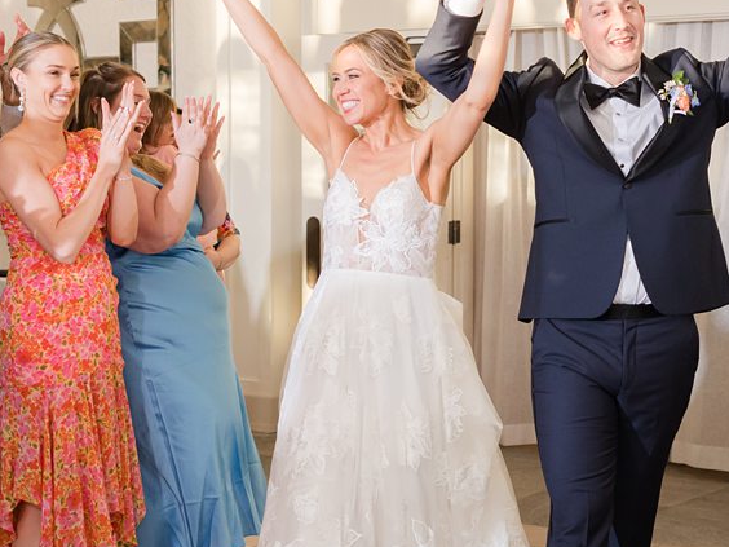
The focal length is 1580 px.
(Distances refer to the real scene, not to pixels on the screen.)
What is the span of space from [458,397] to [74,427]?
985mm

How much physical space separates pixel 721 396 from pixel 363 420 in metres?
3.75

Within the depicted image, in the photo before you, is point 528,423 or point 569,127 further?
point 528,423

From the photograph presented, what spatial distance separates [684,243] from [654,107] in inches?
12.0

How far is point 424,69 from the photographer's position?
3456 millimetres

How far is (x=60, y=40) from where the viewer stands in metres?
4.01

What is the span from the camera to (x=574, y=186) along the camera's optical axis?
133 inches

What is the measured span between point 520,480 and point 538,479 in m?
0.08

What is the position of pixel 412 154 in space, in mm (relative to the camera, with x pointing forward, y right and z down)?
(3620, 112, -272)

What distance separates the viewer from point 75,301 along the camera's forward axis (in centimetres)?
397

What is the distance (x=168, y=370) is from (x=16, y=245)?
626mm

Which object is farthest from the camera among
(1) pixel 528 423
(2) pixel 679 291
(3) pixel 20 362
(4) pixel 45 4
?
(4) pixel 45 4

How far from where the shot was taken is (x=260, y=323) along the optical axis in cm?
802

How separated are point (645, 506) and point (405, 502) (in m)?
0.53

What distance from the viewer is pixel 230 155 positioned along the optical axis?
8064mm

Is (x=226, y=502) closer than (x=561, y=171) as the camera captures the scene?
No

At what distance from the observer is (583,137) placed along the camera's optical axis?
3.36 m

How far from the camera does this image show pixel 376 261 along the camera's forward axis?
3.57 metres

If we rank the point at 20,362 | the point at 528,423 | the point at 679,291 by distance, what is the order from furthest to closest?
the point at 528,423
the point at 20,362
the point at 679,291

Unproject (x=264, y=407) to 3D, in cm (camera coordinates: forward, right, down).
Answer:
(800, -49, 67)

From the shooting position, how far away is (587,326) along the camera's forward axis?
332cm

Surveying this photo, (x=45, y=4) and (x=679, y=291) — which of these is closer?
(x=679, y=291)

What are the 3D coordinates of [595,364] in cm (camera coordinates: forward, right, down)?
(331, 48, 19)
